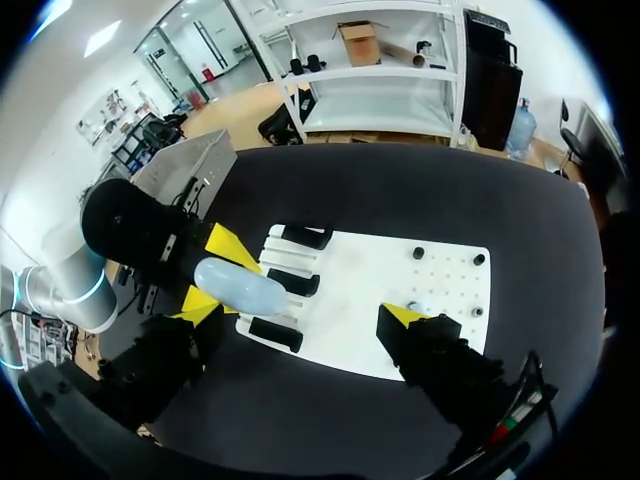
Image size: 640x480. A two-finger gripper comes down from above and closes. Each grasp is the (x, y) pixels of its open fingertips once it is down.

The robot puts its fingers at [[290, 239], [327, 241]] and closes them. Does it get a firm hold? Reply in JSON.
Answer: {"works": false, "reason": "too_narrow"}

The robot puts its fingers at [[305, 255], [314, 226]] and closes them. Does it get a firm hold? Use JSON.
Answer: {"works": true}

